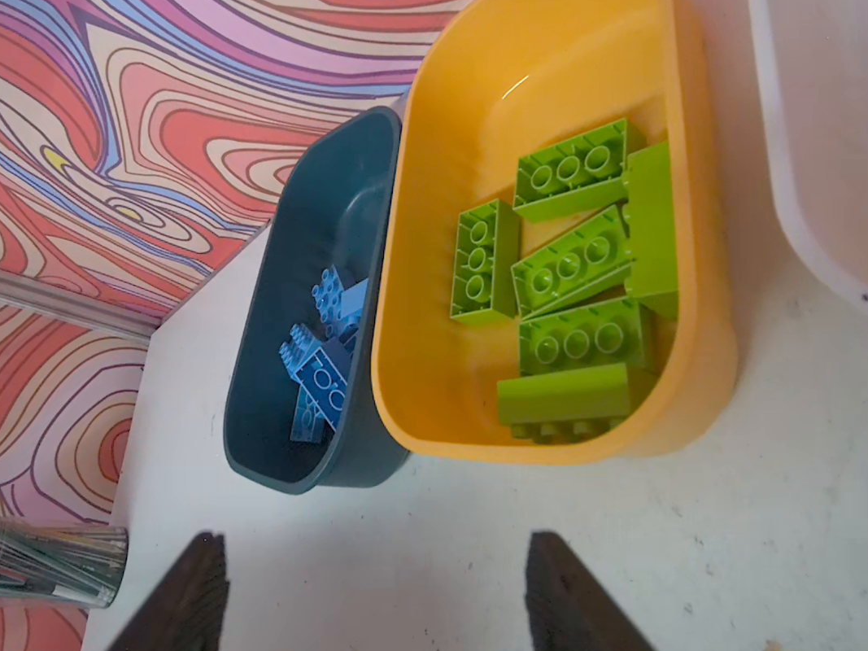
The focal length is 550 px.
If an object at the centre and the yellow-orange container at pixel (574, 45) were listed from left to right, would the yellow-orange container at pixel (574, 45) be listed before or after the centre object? After
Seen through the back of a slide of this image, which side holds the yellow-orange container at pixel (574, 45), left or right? Left
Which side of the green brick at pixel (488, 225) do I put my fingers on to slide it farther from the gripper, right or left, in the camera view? Left
